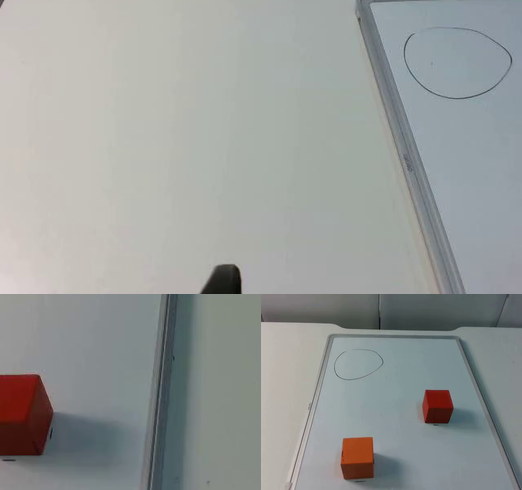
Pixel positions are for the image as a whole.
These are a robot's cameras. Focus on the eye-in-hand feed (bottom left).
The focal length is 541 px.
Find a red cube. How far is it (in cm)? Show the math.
Location: (7, 414)
Edge pixels: (8, 374), (8, 455)
Size in the image = 455 − 374 = 81 px
True size ≈ 6.8 cm
Distance from the camera = focal length × true size / size in the image = 541 × 6.8 / 81 = 45.4 cm
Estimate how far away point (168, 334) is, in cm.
56.1
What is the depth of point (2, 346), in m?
0.558
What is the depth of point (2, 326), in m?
0.578
